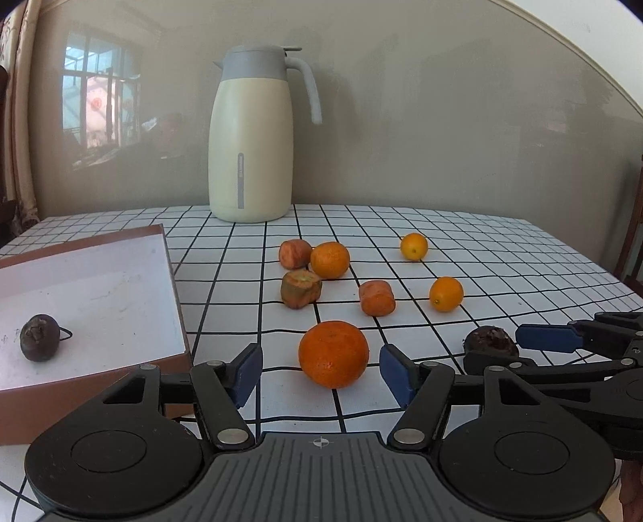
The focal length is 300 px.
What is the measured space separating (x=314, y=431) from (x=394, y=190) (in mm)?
522

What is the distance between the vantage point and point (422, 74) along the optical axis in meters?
0.469

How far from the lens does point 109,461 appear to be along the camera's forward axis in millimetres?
42

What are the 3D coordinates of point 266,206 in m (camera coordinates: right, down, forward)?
(-0.079, -0.102, 0.425)

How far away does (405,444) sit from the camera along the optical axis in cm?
5.8

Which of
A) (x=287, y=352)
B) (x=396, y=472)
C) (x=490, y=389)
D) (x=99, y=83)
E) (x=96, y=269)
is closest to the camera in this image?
(x=396, y=472)

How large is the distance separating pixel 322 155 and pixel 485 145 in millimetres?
370

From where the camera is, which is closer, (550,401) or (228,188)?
(550,401)

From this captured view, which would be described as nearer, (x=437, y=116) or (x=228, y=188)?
(x=228, y=188)

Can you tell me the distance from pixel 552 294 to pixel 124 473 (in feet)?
1.393

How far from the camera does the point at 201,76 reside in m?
0.426

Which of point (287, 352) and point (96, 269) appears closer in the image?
point (287, 352)

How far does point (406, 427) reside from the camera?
6.4 cm

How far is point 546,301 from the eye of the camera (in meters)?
0.284

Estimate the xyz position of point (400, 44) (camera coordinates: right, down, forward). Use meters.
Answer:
(0.153, -0.447, 0.435)

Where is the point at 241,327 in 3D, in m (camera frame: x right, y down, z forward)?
(-0.061, 0.040, 0.224)

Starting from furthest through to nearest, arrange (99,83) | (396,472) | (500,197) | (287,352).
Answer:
1. (500,197)
2. (99,83)
3. (287,352)
4. (396,472)

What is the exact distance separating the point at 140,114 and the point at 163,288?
1.368 feet

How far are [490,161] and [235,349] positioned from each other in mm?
655

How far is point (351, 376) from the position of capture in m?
0.167

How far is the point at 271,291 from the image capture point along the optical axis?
0.900 ft

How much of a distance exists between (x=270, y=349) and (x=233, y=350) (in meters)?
0.027

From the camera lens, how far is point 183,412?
0.139 metres
